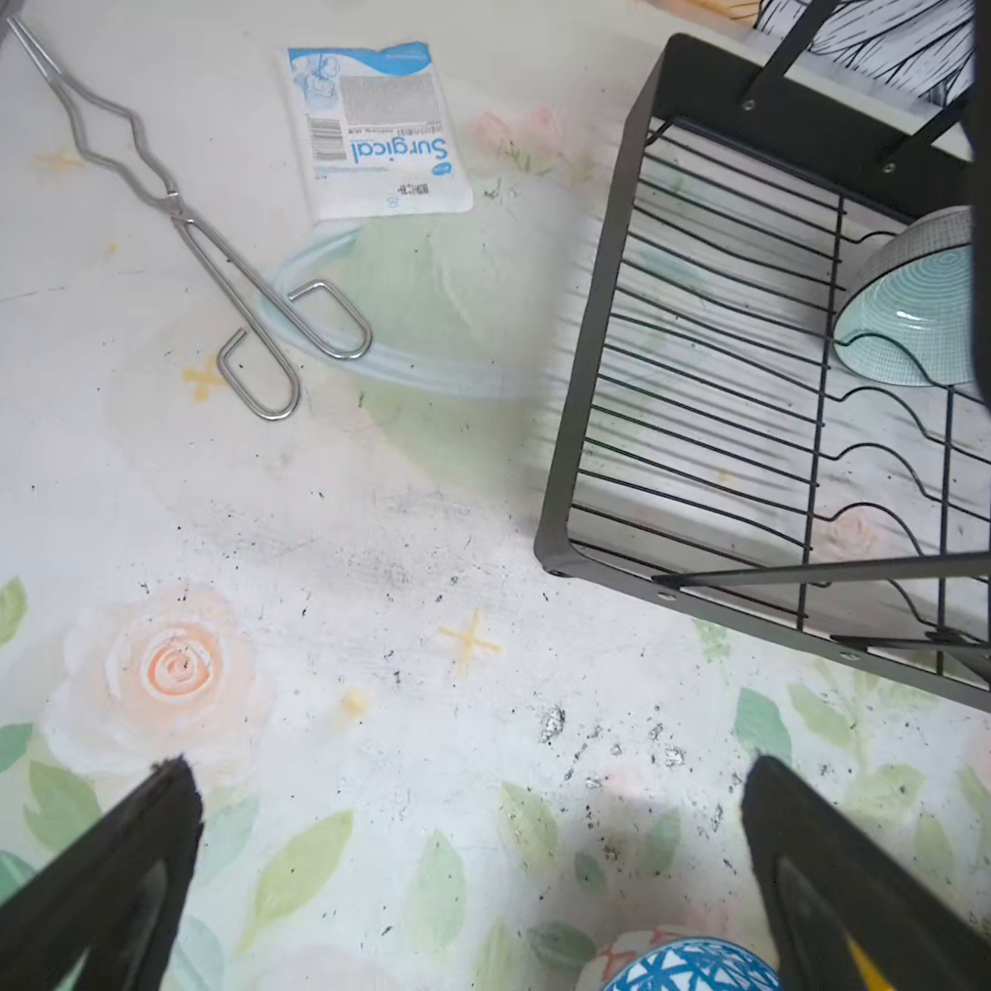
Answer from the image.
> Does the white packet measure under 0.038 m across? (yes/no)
No
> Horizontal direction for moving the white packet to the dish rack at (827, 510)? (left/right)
Right
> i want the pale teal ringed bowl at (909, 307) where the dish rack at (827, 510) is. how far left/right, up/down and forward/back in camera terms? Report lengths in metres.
Left: 0.048 m; down: 0.116 m; forward: 0.004 m
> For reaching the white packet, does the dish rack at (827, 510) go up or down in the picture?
Up
